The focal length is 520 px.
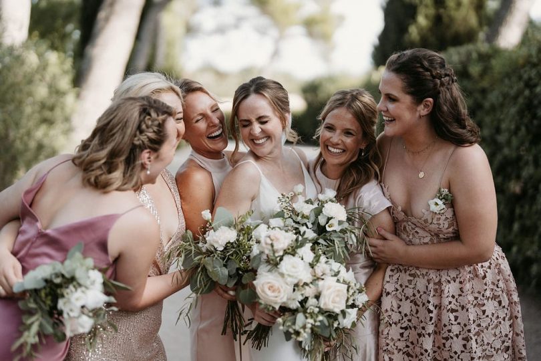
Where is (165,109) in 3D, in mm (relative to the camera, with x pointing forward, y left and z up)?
(2307, 468, 314)

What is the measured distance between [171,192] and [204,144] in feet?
1.47

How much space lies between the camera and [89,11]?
12.4 metres

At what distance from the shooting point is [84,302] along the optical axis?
1909 millimetres

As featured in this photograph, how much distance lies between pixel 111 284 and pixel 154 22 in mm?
13392

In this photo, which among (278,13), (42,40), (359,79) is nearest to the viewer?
(42,40)

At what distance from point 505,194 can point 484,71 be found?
7.42 ft

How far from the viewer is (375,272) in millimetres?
3184

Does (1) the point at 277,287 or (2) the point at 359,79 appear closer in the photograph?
(1) the point at 277,287

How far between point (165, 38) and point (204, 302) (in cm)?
1634

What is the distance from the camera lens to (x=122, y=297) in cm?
234

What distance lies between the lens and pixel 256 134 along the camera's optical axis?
3092 mm

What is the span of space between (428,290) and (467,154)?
0.82 metres

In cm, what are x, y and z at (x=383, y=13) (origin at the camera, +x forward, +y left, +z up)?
(1595, -349, 513)

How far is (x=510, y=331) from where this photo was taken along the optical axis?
3.20m

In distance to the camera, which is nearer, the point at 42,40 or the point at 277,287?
the point at 277,287

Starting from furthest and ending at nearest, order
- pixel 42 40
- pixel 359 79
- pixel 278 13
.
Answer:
pixel 278 13, pixel 359 79, pixel 42 40

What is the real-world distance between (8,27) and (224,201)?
670cm

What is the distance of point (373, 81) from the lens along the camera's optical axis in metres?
14.0

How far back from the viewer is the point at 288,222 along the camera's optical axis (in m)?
2.71

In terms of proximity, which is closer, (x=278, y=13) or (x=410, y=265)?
(x=410, y=265)

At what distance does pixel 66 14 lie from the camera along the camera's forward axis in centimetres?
1247

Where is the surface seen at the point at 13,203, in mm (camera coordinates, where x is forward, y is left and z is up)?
(2338, 1162, -104)
